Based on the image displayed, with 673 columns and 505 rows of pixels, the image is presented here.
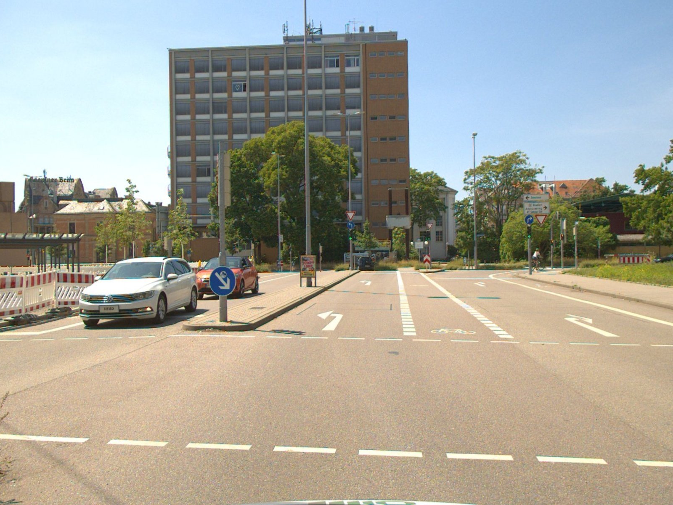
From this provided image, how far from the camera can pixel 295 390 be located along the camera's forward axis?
7763mm

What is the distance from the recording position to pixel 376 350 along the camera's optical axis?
35.9 ft

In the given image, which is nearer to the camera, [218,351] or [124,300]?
[218,351]

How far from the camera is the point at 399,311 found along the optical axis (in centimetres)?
1833

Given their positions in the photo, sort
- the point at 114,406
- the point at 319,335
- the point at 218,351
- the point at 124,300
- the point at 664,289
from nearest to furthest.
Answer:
the point at 114,406 < the point at 218,351 < the point at 319,335 < the point at 124,300 < the point at 664,289

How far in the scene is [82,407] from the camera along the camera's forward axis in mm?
6874

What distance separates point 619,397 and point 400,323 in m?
7.65

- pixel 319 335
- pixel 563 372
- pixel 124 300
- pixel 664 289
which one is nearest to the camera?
pixel 563 372

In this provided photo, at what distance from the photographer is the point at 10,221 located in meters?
46.7

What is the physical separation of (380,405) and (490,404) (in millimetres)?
1150

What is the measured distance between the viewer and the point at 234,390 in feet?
25.2

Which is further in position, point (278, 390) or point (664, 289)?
point (664, 289)

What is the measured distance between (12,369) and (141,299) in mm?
5662

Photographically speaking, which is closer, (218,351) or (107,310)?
(218,351)

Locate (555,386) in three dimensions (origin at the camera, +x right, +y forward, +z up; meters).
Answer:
(2.59, 8.07, -1.51)

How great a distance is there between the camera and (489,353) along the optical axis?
10.7m

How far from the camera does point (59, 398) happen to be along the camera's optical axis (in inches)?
286

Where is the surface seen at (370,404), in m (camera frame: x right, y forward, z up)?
(0.35, 7.08, -1.51)

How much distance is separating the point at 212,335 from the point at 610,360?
6931 mm

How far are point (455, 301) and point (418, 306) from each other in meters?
2.93

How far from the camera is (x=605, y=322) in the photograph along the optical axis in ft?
51.7

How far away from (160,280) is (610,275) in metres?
26.9

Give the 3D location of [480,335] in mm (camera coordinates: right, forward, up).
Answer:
(2754, 13068, -1506)
